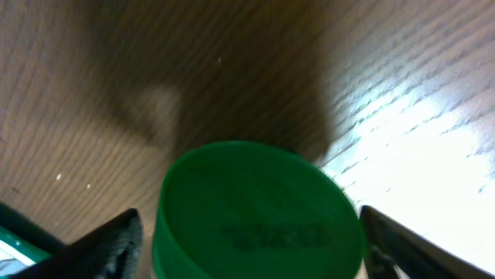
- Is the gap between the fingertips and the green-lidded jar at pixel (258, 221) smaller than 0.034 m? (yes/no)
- yes
